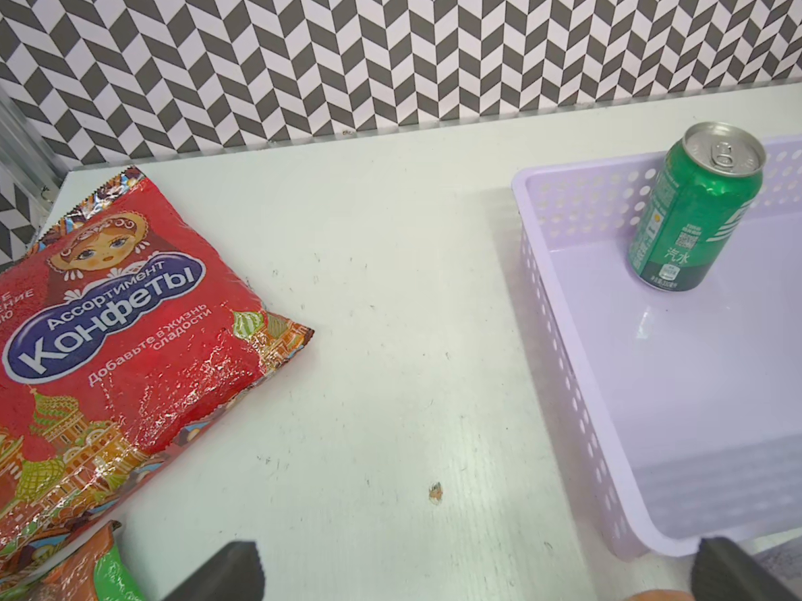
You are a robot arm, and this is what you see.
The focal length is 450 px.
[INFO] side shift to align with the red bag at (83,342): left 260 mm
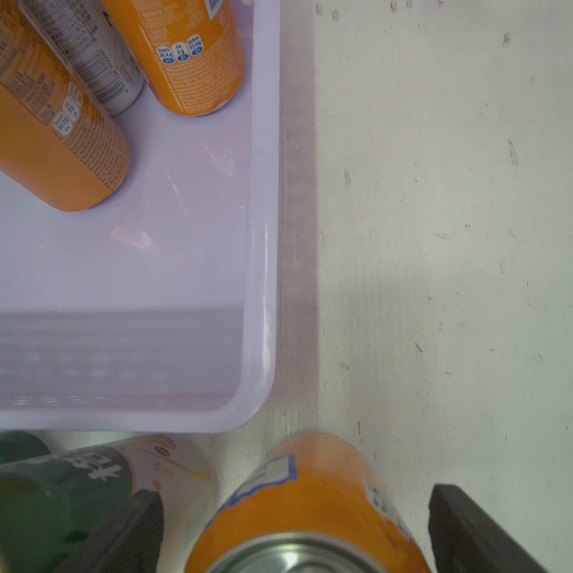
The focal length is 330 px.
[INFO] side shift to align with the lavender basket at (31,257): left 163 mm
